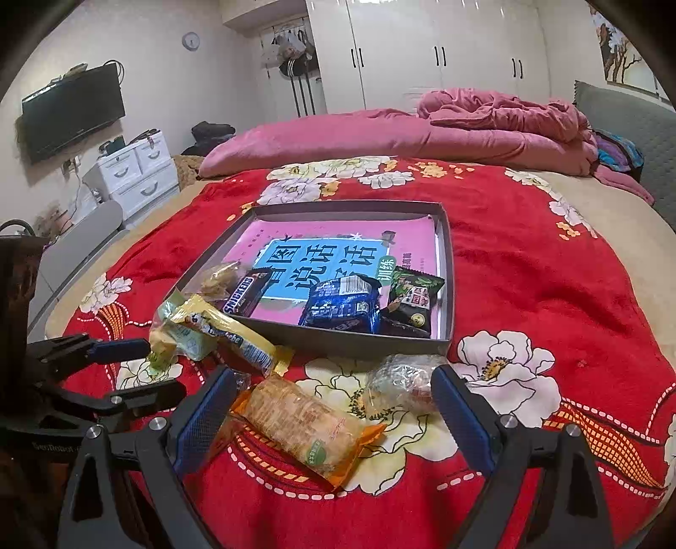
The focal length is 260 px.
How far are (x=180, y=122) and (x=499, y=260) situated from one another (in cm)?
251.8

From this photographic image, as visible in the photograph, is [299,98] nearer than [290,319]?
No

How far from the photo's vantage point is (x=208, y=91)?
1.74 m

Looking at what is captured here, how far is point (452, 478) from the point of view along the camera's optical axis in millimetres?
117

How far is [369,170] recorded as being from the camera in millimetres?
502

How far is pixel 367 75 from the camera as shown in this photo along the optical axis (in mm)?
1817

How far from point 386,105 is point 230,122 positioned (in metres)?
1.63

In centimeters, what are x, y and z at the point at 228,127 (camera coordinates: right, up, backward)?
(-96.9, 153.7, -185.5)

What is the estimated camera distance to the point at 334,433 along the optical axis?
139 millimetres

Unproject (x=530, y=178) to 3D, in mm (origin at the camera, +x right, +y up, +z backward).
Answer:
(415, 249, -393)

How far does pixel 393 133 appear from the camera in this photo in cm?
60.0

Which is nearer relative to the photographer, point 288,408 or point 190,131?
point 288,408

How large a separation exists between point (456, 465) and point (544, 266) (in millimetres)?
237

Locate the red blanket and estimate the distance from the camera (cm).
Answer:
(528, 270), 22.9 cm

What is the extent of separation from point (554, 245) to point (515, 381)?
228 millimetres

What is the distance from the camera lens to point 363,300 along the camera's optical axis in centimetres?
21.2

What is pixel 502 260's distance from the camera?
0.24 meters

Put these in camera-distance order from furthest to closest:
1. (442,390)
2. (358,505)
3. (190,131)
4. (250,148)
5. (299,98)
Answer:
(299,98), (190,131), (250,148), (358,505), (442,390)
